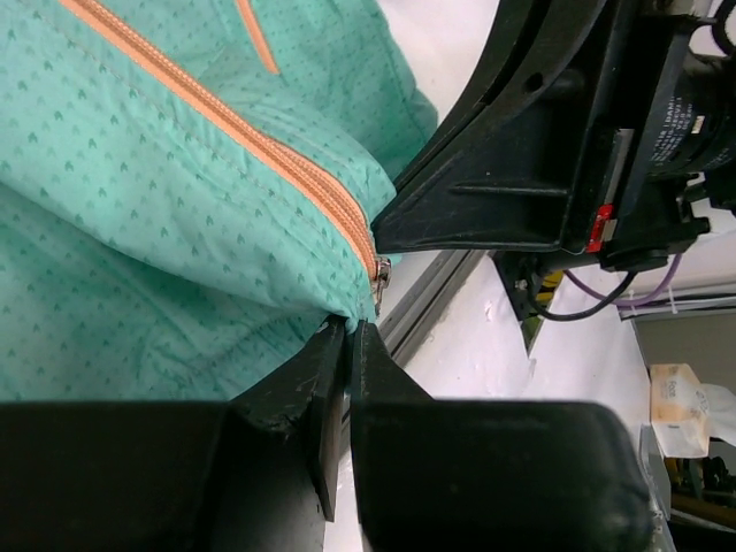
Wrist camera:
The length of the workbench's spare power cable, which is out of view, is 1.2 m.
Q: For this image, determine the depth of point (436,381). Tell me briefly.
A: It's about 31.5 cm away.
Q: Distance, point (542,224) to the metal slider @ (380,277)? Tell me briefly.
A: Somewhere around 7.5 cm.
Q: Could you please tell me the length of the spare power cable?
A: The spare power cable is 1.2 m long.
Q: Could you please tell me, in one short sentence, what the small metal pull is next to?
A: The small metal pull is next to the tips of the black grippers, at the end of a zipper.
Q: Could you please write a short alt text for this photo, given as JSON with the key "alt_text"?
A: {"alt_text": "Close-up wrist-camera view of black robot grippers at a patterned green fabric item with orange zippers, above a white surface."}
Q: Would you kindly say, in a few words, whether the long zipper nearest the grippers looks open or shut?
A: It looks shut.
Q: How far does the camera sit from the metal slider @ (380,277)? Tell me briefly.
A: 16.1 cm, roughly.
